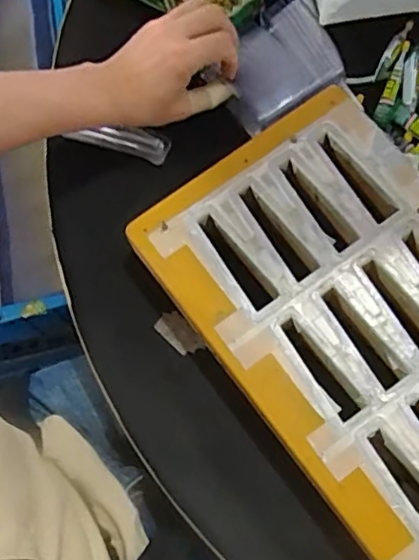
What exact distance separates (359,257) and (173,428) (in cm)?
21.2

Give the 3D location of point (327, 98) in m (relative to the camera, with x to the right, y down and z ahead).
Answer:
(0.104, -0.152, 0.505)

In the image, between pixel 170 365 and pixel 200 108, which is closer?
pixel 170 365

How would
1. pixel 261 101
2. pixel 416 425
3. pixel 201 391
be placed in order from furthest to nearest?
1. pixel 261 101
2. pixel 201 391
3. pixel 416 425

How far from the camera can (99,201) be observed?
0.547 metres

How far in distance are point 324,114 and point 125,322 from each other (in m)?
0.250

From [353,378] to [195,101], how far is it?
0.932ft

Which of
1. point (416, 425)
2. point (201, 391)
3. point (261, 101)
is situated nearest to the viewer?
point (416, 425)

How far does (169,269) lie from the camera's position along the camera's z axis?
1.524ft

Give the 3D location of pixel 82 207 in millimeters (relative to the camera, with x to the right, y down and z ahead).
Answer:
(-114, -61, 538)

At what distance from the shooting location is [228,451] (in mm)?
437

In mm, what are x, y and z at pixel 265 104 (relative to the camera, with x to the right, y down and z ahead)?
(51, -147, 511)

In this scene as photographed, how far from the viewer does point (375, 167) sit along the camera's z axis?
48.2 centimetres

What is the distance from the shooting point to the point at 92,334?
496 millimetres

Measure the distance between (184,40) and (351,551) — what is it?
437 mm

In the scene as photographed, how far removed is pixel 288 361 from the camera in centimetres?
42.1

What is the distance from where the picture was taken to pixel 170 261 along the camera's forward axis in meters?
0.466

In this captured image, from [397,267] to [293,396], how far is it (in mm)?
137

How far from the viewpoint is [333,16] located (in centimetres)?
53.6

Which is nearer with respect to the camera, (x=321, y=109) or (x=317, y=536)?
(x=317, y=536)

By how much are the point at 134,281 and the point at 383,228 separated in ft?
0.721

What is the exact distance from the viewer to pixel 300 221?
47.0cm
